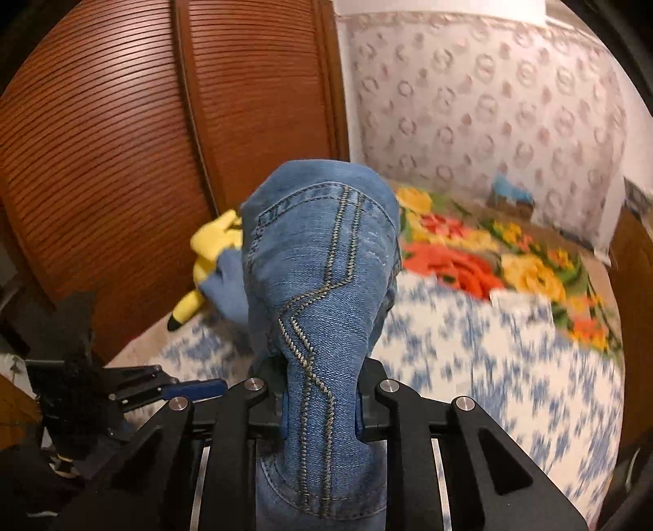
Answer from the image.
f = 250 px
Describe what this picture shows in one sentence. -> A black gripper holds a folded blue denim garment over a bed with patterned bedding, with wooden slatted doors on the left and a patterned curtain in the background.
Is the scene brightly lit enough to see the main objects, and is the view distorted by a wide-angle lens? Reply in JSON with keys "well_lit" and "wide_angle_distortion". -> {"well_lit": true, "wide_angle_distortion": true}
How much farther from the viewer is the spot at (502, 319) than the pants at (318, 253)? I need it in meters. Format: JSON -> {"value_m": 0.205}
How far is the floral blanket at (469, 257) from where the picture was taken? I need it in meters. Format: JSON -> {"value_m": 0.837}
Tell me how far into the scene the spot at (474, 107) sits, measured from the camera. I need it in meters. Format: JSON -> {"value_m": 1.269}
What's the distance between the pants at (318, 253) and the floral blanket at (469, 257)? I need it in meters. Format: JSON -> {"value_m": 0.940}
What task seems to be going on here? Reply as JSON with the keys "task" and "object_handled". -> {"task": "picking up or handling clothing over a bed", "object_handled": "blue denim garment"}
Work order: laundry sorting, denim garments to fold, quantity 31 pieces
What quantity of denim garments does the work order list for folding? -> The work order lists 31 pieces.
